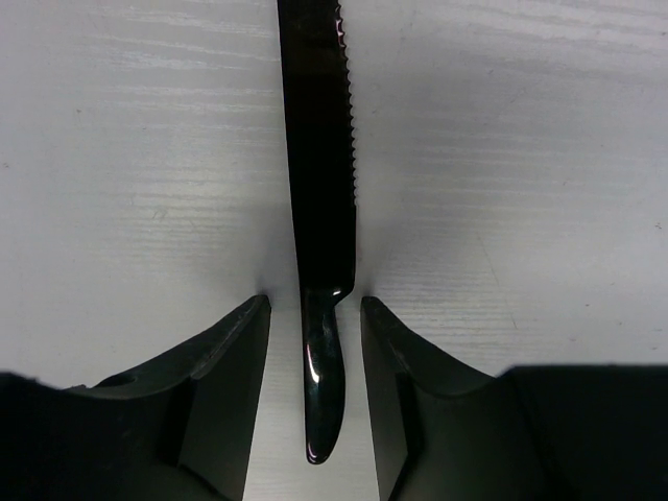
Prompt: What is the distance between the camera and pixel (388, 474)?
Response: From the look of it, pixel (388, 474) is 7.7 cm from the camera.

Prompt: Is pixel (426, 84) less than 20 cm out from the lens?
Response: Yes

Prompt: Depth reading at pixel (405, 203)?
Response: Along the camera's viewing axis, pixel (405, 203) is 12.9 cm out.

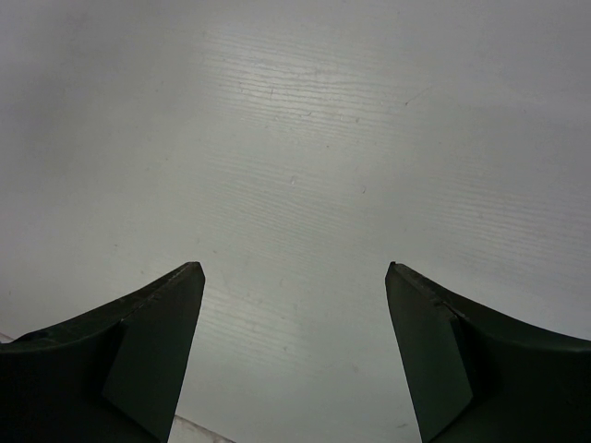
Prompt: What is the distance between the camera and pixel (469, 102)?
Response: From the look of it, pixel (469, 102) is 24.6 cm from the camera.

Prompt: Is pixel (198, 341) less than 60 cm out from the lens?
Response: Yes

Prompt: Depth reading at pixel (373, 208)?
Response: Along the camera's viewing axis, pixel (373, 208) is 26.3 cm out.

